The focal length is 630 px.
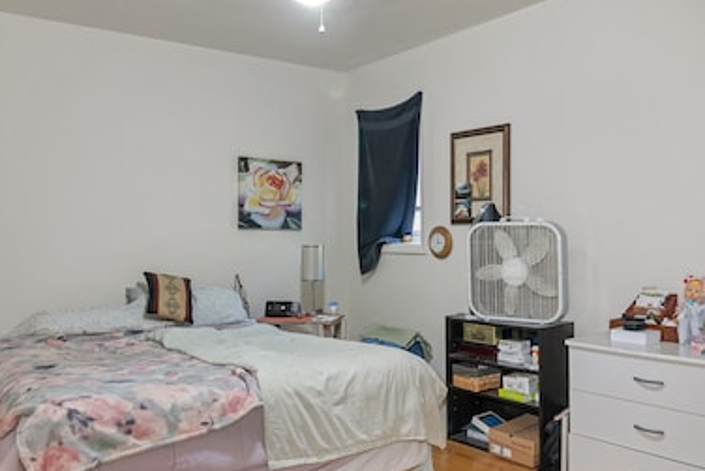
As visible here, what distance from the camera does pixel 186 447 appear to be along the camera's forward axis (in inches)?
89.7

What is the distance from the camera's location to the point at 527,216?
3638 mm

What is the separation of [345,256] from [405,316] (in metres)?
0.80

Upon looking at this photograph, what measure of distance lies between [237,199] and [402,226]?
1203 mm

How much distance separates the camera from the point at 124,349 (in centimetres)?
317

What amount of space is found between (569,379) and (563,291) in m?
0.47

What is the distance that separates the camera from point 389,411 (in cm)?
281

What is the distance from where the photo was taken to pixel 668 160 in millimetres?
3008

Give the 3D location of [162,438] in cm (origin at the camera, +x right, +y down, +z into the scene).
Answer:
(-66, 71, 221)

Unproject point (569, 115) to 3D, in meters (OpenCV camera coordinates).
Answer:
(1.20, -0.66, 3.46)

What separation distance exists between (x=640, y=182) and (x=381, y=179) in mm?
1970

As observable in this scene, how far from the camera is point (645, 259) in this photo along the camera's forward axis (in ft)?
10.1

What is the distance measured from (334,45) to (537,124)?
1.57 meters

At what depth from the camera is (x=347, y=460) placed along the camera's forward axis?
2.75 meters

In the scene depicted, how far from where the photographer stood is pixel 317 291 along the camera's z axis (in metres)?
4.91

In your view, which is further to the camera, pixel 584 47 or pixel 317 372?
pixel 584 47

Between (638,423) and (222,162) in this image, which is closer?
(638,423)

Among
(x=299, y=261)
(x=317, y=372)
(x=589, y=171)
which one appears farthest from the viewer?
(x=299, y=261)

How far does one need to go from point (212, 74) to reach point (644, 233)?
3.04 meters

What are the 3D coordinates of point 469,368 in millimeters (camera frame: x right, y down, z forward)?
(690, 781, 3645)

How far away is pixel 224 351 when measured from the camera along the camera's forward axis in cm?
293

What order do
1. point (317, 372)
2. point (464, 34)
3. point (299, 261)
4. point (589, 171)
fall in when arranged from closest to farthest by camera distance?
point (317, 372), point (589, 171), point (464, 34), point (299, 261)

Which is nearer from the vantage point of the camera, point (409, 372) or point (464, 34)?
point (409, 372)
